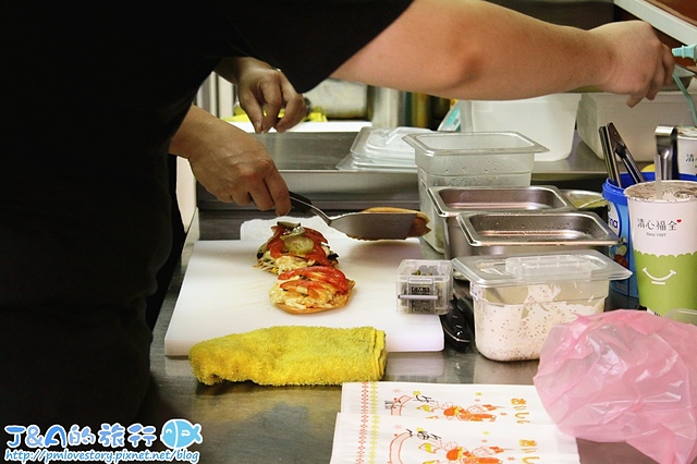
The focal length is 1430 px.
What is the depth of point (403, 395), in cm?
141.9
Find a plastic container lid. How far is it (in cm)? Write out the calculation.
Location: (539, 267)
Opposite edges: (456, 269), (631, 271)
Size in pixels = √((631 - 456)² + (271 - 269)²) = 175 px
Real size ≈ 18.3 cm
Depth = focal length · real size / size in pixels = 1430 · 18.3 / 175 = 149.5 cm
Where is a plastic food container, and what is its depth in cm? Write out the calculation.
Location: (533, 297)
Opposite edges: (474, 317), (626, 269)
Size in pixels = √((626 - 474)² + (317 - 269)²) = 159 px
Real size ≈ 16.6 cm
Depth = focal length · real size / size in pixels = 1430 · 16.6 / 159 = 149.3 cm
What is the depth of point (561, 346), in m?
1.364
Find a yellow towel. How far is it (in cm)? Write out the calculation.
Location: (291, 356)
Opposite edges: (191, 361), (384, 352)
Size in pixels = √((384 - 191)² + (361 - 352)²) = 193 px
Real size ≈ 19.8 cm
Depth = focal length · real size / size in pixels = 1430 · 19.8 / 193 = 146.7 cm
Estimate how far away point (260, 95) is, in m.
1.965
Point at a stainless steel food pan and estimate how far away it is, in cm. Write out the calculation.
Location: (533, 233)
Opposite edges: (463, 233), (611, 231)
Size in pixels = √((611 - 463)² + (233 - 231)²) = 148 px
Real size ≈ 17.5 cm
Depth = focal length · real size / size in pixels = 1430 · 17.5 / 148 = 169.1 cm
